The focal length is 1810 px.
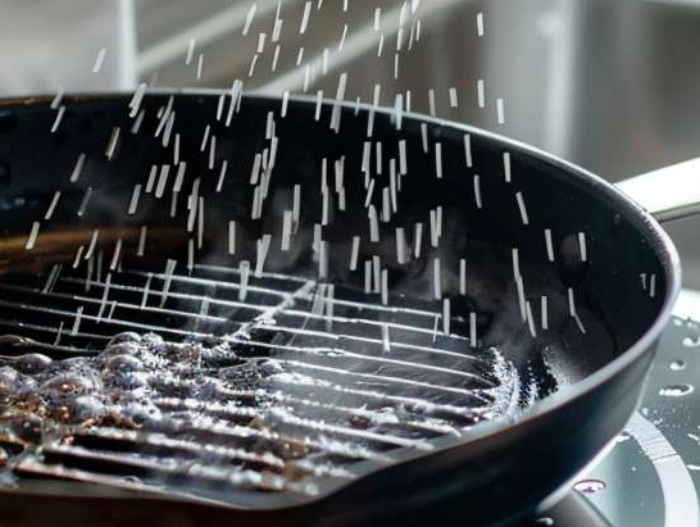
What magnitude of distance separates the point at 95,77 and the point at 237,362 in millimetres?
335

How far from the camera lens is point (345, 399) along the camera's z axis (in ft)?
2.63

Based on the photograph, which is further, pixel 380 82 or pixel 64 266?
pixel 380 82

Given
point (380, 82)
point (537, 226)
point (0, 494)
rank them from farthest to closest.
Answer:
point (380, 82) → point (537, 226) → point (0, 494)

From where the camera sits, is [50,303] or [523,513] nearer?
[523,513]

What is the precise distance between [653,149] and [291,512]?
132 cm

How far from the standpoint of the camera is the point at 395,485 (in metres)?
0.57

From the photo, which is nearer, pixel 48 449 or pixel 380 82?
pixel 48 449

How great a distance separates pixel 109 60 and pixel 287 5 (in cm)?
58

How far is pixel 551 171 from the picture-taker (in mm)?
855

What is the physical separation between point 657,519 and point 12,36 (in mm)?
491

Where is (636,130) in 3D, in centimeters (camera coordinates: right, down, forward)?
(29, -14, 183)

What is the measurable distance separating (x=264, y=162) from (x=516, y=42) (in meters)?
0.90

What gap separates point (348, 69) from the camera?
5.27 feet

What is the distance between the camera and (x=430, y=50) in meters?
1.73

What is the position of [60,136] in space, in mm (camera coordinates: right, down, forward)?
(-152, -67, 952)

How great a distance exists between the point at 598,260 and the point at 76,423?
251 mm

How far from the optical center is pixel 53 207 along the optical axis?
3.16ft

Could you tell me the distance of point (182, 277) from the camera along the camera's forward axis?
36.0 inches

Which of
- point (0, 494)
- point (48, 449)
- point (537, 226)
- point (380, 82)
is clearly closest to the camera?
point (0, 494)

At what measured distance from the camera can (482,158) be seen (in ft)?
2.90

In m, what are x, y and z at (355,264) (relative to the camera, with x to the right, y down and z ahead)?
(0.00, 0.00, 0.95)

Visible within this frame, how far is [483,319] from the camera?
2.94 ft
